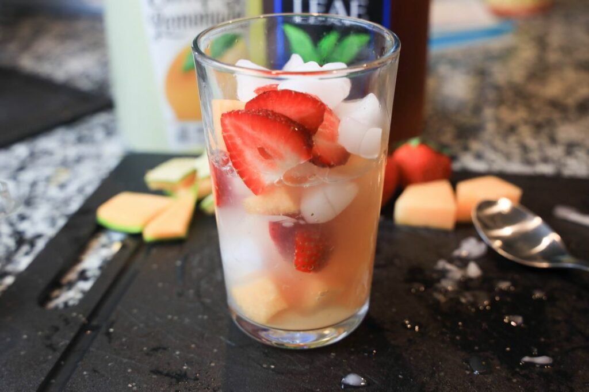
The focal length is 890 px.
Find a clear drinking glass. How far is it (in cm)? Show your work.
Pixel: (296, 167)
Endpoints: (294, 14), (298, 346)
Size in pixels = √((298 - 294)² + (346 - 14)²) = 332 px
Physical size ≈ 13.1 cm
Distance from the camera = focal length × physical size / size in pixels = 890 × 13.1 / 332 = 35.1 cm
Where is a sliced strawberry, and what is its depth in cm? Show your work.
Pixel: (263, 146)
Endpoints: (221, 126), (308, 158)
Size in pixels = √((308 - 221)² + (158 - 126)²) = 93 px
Physical size ≈ 3.4 cm
Distance from the camera = focal length × physical size / size in pixels = 890 × 3.4 / 93 = 32.5 cm
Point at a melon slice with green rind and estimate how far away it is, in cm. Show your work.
Pixel: (130, 211)
Endpoints: (96, 219), (172, 199)
Size in pixels = √((172 - 96)² + (219 - 199)²) = 79 px
Physical size ≈ 4.0 cm
Distance from the camera = focal length × physical size / size in pixels = 890 × 4.0 / 79 = 45.1 cm
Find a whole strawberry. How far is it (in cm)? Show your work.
Pixel: (421, 162)
Endpoints: (392, 156), (451, 169)
Size in pixels = √((451 - 392)² + (169 - 156)²) = 60 px
Physical size ≈ 3.3 cm
Distance from the camera = focal length × physical size / size in pixels = 890 × 3.3 / 60 = 49.0 cm
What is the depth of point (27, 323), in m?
0.386
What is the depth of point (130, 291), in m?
0.408
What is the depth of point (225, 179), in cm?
35.2
